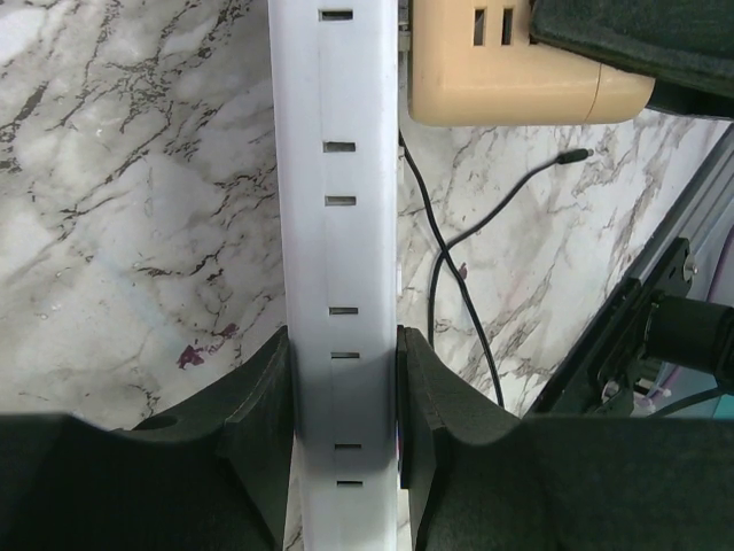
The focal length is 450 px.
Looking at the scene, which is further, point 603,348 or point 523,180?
point 603,348

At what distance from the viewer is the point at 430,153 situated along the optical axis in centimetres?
22.5

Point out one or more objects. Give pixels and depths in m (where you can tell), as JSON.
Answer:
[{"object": "thin black cable", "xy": [459, 241]}, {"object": "marble table", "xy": [138, 172], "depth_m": 0.146}]

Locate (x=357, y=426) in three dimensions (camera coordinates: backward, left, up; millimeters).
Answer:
(-126, 4, -41)

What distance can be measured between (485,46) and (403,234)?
0.400ft

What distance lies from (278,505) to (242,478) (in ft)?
0.122

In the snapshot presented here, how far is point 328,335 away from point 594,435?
0.091 meters

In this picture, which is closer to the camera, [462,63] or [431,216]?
[462,63]

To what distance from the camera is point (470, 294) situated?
0.264 metres

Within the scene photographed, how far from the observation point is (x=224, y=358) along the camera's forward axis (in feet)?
0.578

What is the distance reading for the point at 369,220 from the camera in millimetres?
112

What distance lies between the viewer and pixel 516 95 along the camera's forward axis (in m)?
0.110

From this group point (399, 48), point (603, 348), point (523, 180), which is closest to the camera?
point (399, 48)

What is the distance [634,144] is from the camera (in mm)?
363

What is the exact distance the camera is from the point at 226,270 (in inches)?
6.71

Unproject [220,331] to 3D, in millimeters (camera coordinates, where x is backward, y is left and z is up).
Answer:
(-173, 58, -19)

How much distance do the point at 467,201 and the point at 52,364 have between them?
20.1 centimetres

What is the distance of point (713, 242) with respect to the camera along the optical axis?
52.9 centimetres
